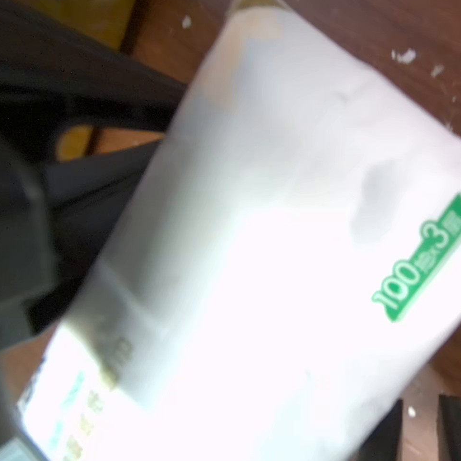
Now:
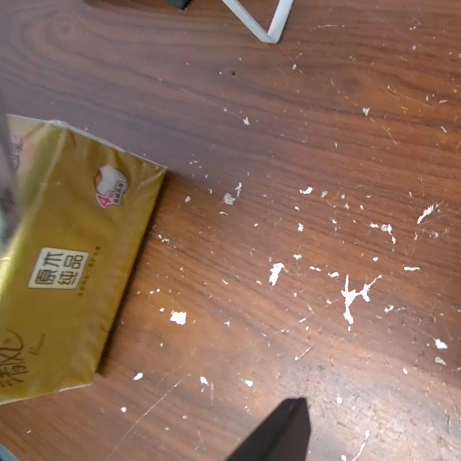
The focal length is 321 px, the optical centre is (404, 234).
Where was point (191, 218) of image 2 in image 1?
[192, 59]
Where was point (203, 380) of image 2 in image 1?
hidden
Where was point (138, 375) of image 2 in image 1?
hidden
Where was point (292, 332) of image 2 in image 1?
hidden
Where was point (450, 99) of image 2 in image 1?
out of view
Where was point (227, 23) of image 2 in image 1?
out of view
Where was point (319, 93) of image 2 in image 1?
out of view
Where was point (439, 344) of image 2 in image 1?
out of view
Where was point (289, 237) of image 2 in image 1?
hidden
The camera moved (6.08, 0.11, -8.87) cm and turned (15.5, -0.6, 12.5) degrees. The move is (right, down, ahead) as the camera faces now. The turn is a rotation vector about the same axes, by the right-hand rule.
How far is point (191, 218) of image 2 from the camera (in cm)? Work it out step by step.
Match in image 1: (192, 59)
Lens distortion: small, but non-square pixels can throw off triangulation
Depth ≈ 25.2 cm
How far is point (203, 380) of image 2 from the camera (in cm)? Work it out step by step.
Match in image 1: hidden, so can't triangulate
Depth ≈ 22.2 cm
